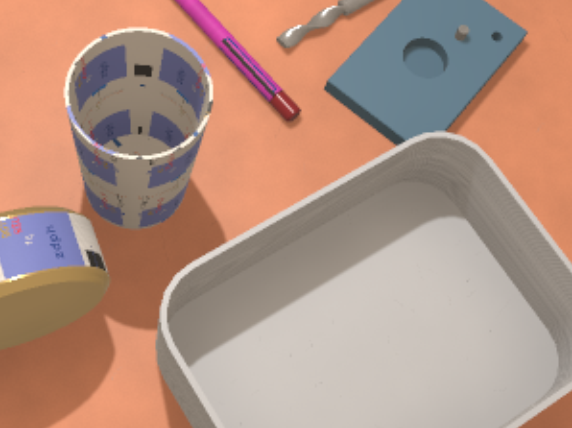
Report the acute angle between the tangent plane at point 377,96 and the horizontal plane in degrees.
about 0 degrees

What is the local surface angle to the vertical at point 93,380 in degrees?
about 90 degrees

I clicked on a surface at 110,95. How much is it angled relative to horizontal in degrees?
about 87 degrees

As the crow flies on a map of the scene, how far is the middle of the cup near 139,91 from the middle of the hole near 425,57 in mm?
about 169mm

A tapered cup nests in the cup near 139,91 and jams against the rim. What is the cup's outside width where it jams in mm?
about 60mm

